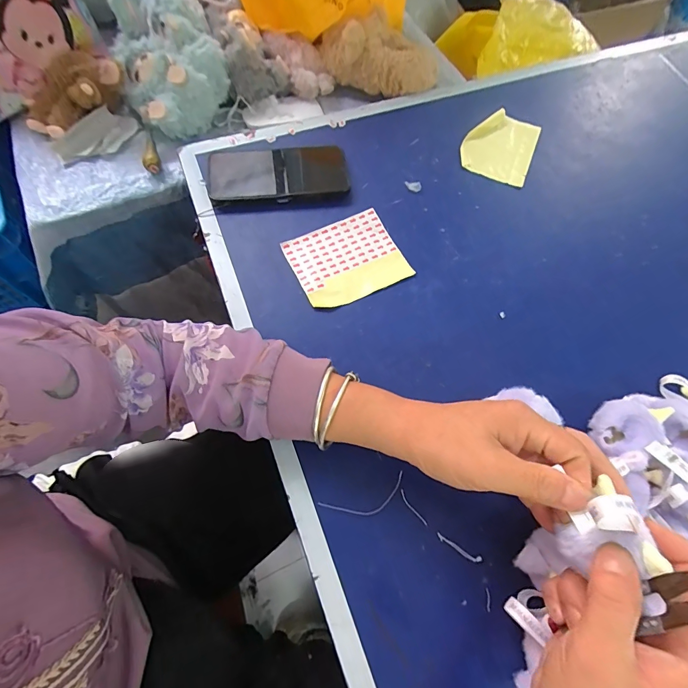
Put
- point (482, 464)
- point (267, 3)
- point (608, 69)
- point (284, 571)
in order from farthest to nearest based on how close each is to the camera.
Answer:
point (284, 571)
point (267, 3)
point (608, 69)
point (482, 464)

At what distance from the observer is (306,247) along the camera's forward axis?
1.399 ft

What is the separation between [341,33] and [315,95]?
0.083m

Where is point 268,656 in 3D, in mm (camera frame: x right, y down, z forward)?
(-83, 343, 411)

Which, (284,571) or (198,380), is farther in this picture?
(284,571)

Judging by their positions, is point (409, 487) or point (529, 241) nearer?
point (409, 487)

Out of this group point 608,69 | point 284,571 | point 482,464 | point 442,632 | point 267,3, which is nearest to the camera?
point 482,464

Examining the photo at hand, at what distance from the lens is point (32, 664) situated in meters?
0.201

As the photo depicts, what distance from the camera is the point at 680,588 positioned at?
0.186 metres

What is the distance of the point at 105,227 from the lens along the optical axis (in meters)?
0.482

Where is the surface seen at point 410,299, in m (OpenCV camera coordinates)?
(0.072, -0.048, 0.406)

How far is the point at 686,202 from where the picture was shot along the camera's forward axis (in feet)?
1.550

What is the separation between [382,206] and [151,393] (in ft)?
1.064

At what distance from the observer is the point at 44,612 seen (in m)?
0.216

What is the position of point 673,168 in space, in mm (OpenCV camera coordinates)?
(439, -234, 498)

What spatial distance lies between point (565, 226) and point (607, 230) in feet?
0.166

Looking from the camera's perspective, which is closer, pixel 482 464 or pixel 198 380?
pixel 482 464

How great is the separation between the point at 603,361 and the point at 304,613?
28.48 inches

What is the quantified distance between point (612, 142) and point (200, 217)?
0.561 metres

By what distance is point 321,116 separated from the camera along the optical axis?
20.13 inches

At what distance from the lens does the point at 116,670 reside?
27.0cm

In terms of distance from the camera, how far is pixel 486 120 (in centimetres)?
50.5

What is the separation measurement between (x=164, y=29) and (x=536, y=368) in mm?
594
